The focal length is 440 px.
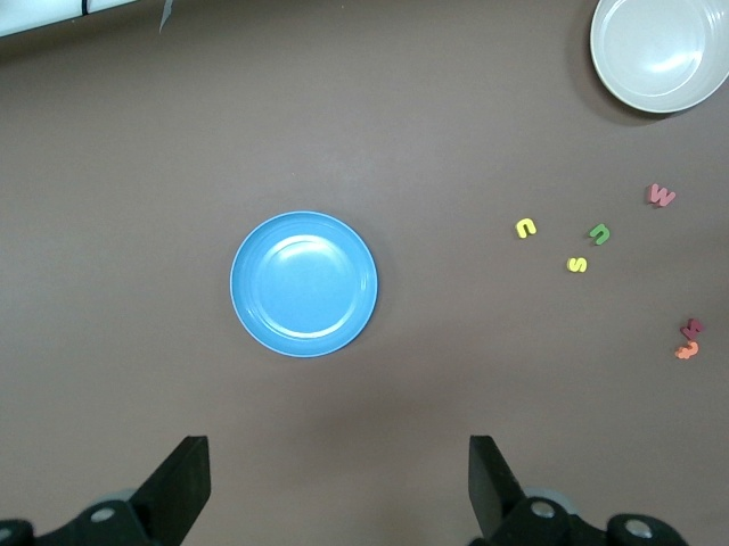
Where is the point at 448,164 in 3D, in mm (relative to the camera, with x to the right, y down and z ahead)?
(110, -156, 606)

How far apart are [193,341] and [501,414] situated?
453 millimetres

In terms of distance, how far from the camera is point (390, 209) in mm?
611

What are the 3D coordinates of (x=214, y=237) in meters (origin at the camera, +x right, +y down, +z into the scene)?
(-0.212, -0.057, 0.611)

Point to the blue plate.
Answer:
(304, 284)

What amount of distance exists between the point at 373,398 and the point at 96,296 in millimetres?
416

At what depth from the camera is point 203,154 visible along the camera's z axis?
1.974ft

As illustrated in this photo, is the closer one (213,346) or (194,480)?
(194,480)

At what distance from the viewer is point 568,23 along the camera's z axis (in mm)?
592

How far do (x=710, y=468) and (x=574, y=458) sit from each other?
20.1 centimetres

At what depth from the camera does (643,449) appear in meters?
0.640

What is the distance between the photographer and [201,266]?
614 millimetres

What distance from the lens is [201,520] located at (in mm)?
642

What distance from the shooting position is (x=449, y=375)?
62.9 cm

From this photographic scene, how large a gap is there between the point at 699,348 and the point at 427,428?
16.06 inches

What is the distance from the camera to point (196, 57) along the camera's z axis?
0.592m

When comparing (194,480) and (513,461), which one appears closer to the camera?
(194,480)

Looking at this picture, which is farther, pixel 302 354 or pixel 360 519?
pixel 360 519
